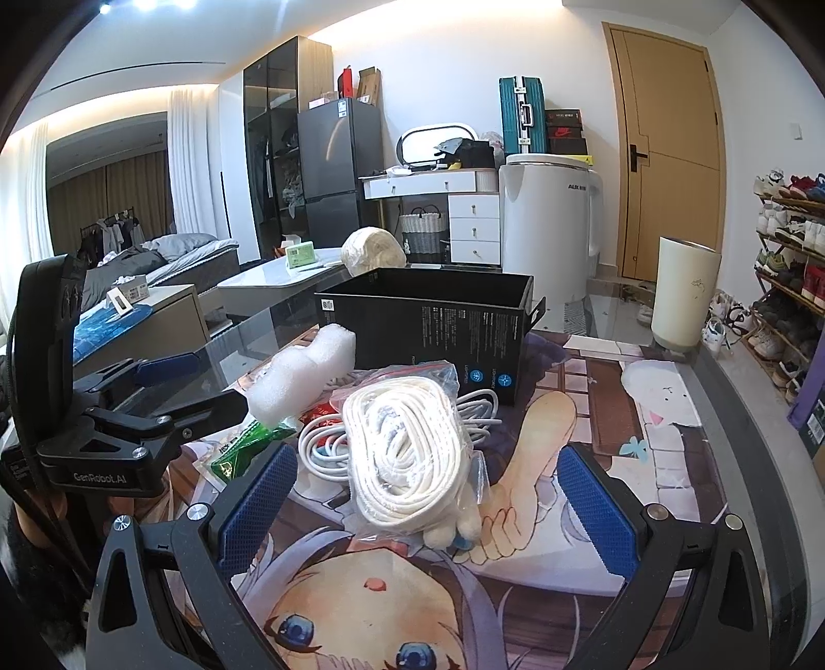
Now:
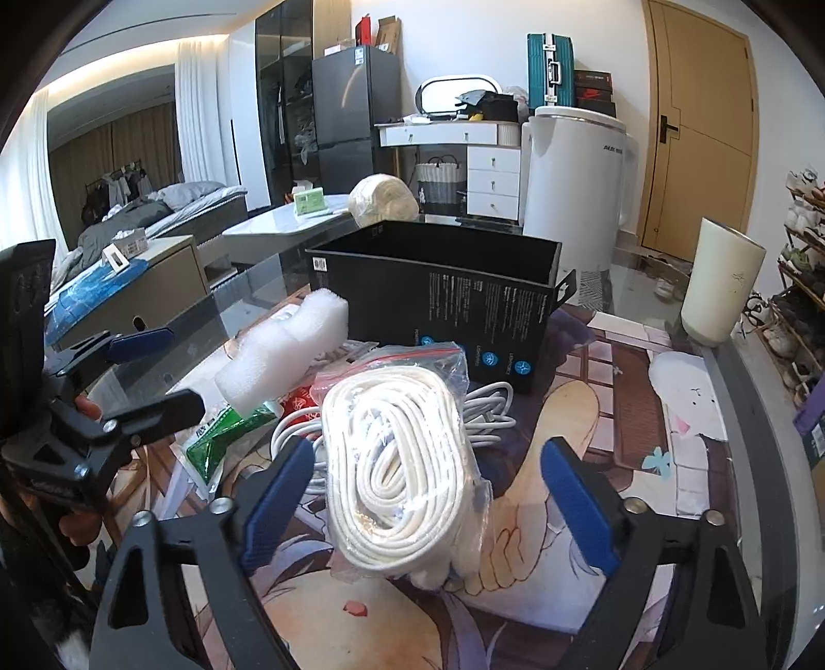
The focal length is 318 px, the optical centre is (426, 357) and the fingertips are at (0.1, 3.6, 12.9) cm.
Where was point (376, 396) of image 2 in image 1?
[387, 397]
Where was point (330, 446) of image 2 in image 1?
[352, 436]
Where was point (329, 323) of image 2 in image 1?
[341, 351]
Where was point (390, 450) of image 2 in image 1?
[401, 434]
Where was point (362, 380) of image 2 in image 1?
[374, 388]
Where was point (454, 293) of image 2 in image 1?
[442, 322]
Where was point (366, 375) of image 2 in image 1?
[376, 385]
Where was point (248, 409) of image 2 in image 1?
[272, 423]
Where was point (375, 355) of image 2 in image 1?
[382, 372]
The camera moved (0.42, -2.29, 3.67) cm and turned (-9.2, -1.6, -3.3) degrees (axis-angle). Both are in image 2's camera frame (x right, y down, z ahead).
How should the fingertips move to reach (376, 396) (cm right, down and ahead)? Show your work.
Same point in image 1: (387, 397)
Lens distortion: small
With the camera's turn undone = (387, 397) rotated by (9.2, 1.6, 3.3) degrees = (395, 344)
Disparity in y = 344 − 396 = -52 px
Pixels from centre = 344 − 357 = -13 px
Depth = (focal length × move down − pixels from centre × move ahead) / disparity = (318 × (-2.29) − (-13) × 3.67) / (-52) = (-728.22 − (-47.71)) / (-52) = -680.51 / (-52) = 13.1 cm
Right of the camera = (x − centre x) × depth / focal length = (376 − 426) × 13.1 / 318 = -2.1 cm
Down from the camera = (y − centre y) × depth / focal length = (396 − 357) × 13.1 / 318 = 1.6 cm
From the fingertips = (right, down, depth) − fingertips = (-2.1, 1.6, 13.1) − (0.1, 3.6, 12.9) = (-2.2, -2.0, 0.2) cm
Would the fingertips close on that exact spot? no
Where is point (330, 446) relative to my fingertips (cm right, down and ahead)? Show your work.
Same point in image 1: (352, 436)
Lens distortion: small
With the camera's turn undone = (352, 436) rotated by (9.2, 1.6, 3.3) degrees = (360, 379)
Disparity in y = 379 − 446 = -67 px
Pixels from centre = 379 − 357 = 22 px
Depth = (focal length × move down − pixels from centre × move ahead) / disparity = (318 × (-2.29) − 22 × 3.67) / (-67) = (-728.22 − 80.74) / (-67) = -808.96 / (-67) = 12.1 cm
Right of the camera ≈ -3.9 cm
Down from the camera ≈ 3.6 cm
From the fingertips = (right, down, depth) − fingertips = (-3.9, 3.6, 12.1) − (0.1, 3.6, 12.9) = (-4.0, 0.0, -0.8) cm
Would the fingertips close on that exact spot? maybe
